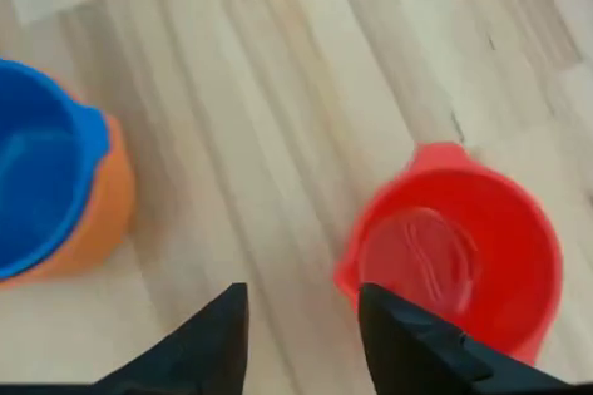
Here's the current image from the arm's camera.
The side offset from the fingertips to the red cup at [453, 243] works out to 7.5 centimeters to the right.
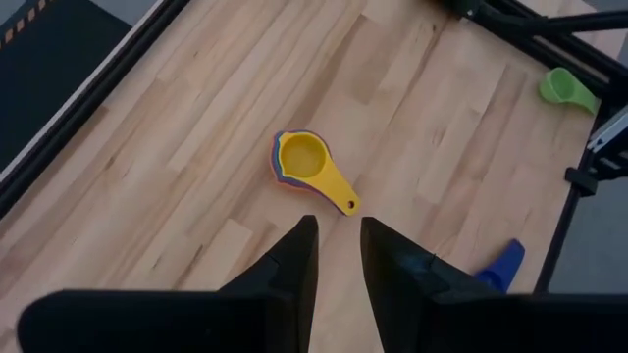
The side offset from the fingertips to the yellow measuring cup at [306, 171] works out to 2.4 centimeters to the left.
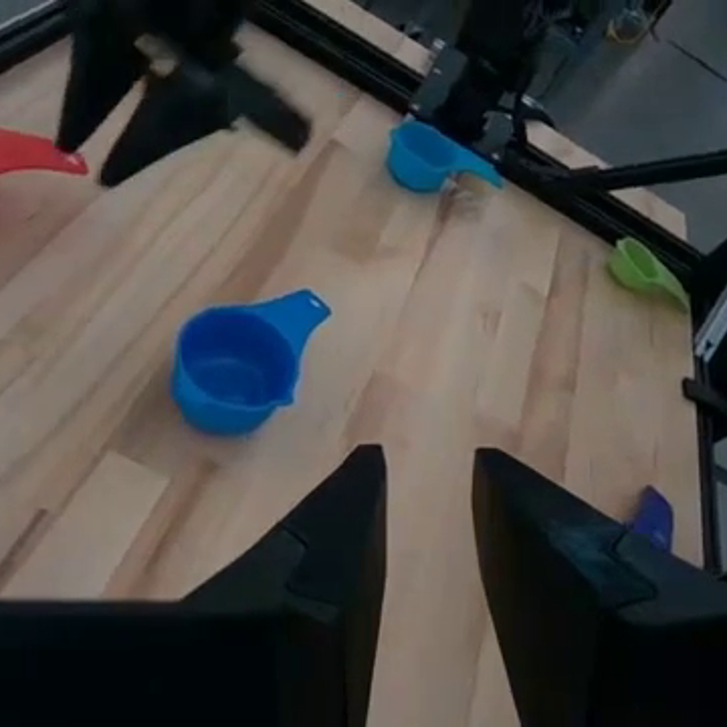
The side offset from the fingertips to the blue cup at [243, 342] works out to 10.7 centimeters to the left.
